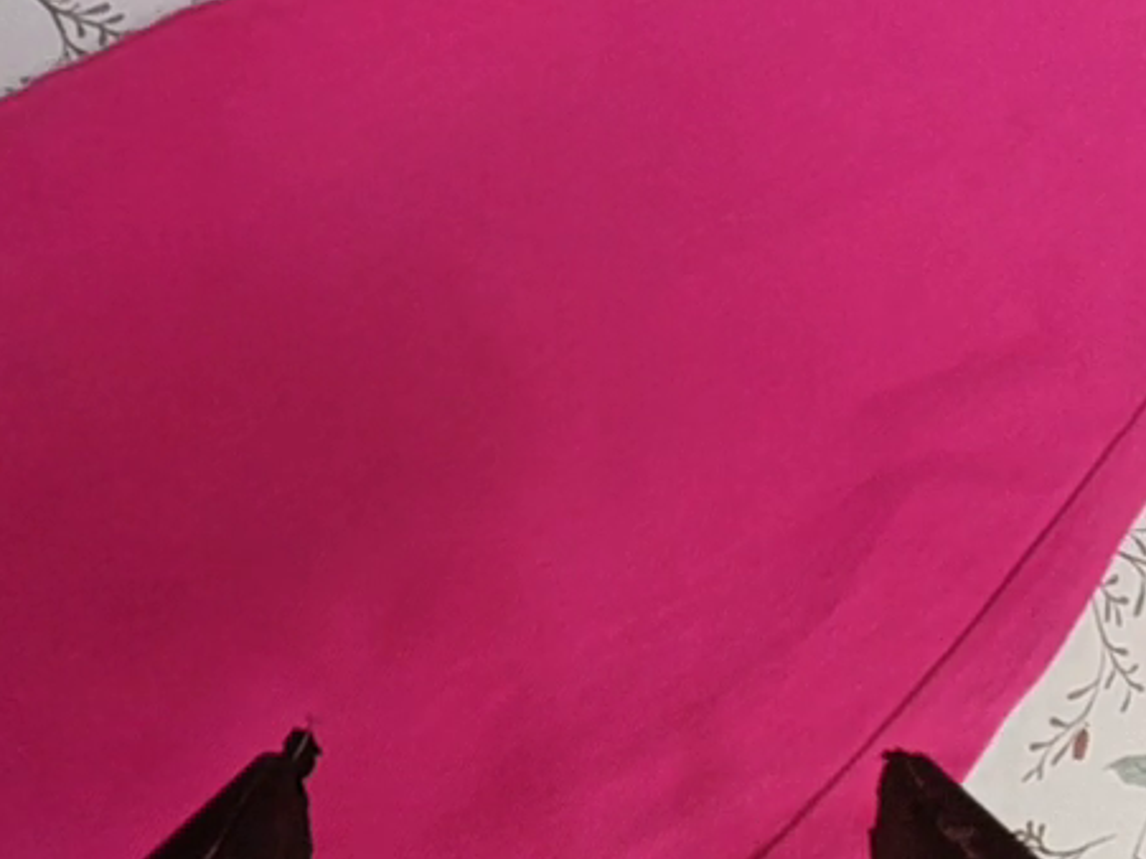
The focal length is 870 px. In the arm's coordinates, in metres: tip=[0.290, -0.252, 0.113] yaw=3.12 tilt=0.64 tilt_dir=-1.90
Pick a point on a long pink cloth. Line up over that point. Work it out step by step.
Long pink cloth: pixel (606, 351)
Spot straight below the gripper: (499, 661)
Error right in the picture ≈ 0.025 m
Error up in the picture ≈ 0.073 m
Picture right, in the arm's axes = (cos(yaw), sin(yaw)) = (cos(3.12), sin(3.12)) = (-1.000, 0.022)
Picture up, in the arm's axes = (-sin(yaw), cos(yaw)) = (-0.022, -1.000)
Move = error right × picture right + error up × picture up = 0.025 × (-1.000, 0.022) + 0.073 × (-0.022, -1.000) = (-0.027, -0.072) m
New position = tip + move = (0.290, -0.252) + (-0.027, -0.072) = (0.263, -0.324) m
Distance to move = √((-0.027)² + (-0.072)²) = 0.077 m
Already lined up (within 0.02 m)? 0.077 ≥ 0.02, so no
